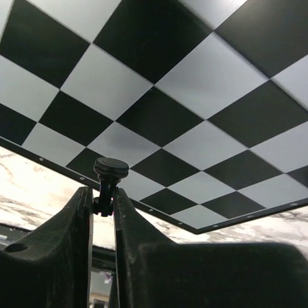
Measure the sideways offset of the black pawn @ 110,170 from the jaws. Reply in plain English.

Close to 0.4 centimeters to the right.

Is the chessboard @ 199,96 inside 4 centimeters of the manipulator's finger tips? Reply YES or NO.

NO

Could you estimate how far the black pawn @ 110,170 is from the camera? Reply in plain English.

Maybe 13.3 centimeters.

